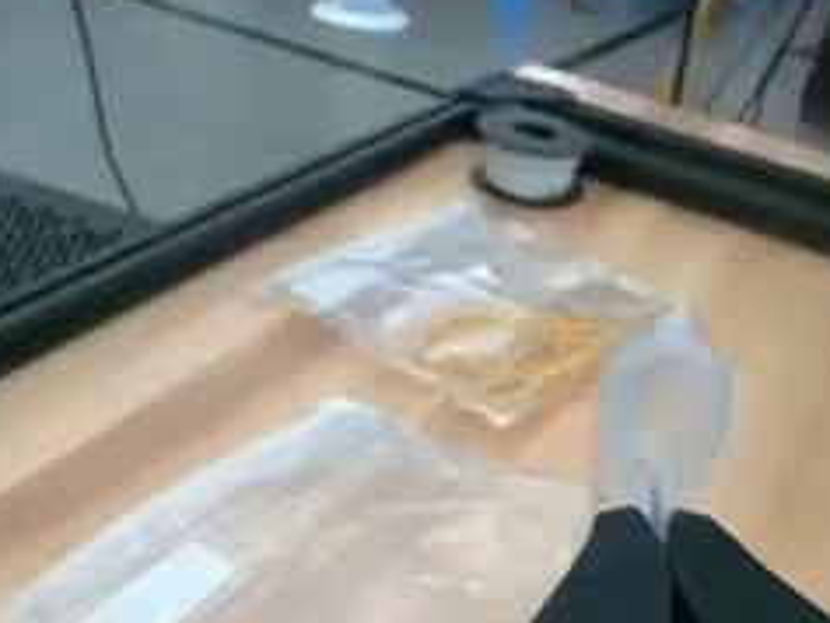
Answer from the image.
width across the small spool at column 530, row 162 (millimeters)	54
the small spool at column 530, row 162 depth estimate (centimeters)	64.4
